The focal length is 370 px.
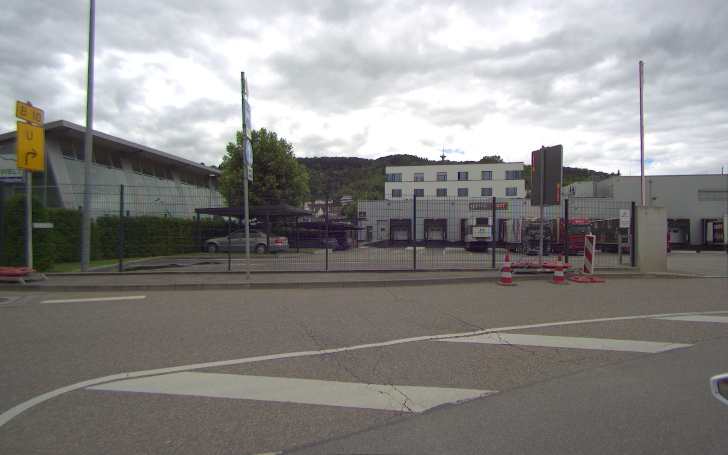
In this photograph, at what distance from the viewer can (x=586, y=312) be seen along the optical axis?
6.48 meters

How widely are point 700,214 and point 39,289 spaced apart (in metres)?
67.4

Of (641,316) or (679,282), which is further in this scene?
(679,282)

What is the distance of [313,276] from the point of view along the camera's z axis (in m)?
8.57

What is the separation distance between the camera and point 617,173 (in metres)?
52.9

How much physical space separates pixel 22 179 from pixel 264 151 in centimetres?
2035

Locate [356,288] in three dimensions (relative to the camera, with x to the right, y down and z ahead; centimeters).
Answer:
(-23, 121, 814)

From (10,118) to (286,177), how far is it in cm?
2055

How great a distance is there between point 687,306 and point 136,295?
10510mm

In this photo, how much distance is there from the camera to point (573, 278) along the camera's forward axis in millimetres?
10211

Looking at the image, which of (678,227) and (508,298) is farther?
(678,227)

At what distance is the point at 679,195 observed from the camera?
2026 inches

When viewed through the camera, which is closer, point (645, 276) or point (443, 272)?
point (443, 272)

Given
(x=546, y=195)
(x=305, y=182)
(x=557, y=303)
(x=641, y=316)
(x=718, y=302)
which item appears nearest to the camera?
(x=641, y=316)

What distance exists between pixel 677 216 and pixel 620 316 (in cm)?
5878

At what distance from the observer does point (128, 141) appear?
3521 cm

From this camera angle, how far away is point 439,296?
7471 mm

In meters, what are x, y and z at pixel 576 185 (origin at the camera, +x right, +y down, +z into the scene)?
(31.63, -6.43, 56.15)

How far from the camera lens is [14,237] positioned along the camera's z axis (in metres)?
9.01

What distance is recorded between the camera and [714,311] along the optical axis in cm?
701

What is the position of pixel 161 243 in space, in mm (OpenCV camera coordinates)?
(-9982, 633, 18133)

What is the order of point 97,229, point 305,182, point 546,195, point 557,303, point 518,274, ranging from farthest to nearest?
point 305,182 > point 97,229 > point 546,195 > point 518,274 > point 557,303

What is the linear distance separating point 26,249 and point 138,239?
8.09m
